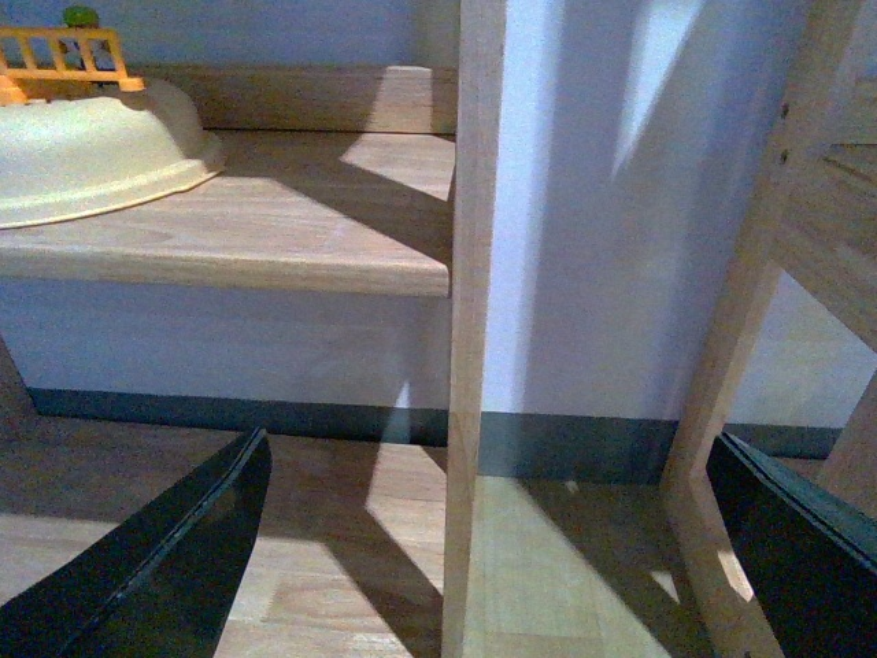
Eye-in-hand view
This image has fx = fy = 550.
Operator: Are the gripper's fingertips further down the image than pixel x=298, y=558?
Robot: no
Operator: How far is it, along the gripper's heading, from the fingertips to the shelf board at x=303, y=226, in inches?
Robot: 8.3
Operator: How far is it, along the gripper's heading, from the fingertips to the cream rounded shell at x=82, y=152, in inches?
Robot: 9.0
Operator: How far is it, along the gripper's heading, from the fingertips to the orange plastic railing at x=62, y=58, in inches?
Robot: 11.8
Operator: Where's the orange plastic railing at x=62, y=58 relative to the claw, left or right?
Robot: left
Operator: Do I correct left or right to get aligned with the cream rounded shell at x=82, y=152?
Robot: left
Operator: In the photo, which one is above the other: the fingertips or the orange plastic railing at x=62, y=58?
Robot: the orange plastic railing at x=62, y=58
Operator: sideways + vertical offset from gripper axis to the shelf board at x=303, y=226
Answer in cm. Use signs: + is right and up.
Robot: [-8.2, -2.7]
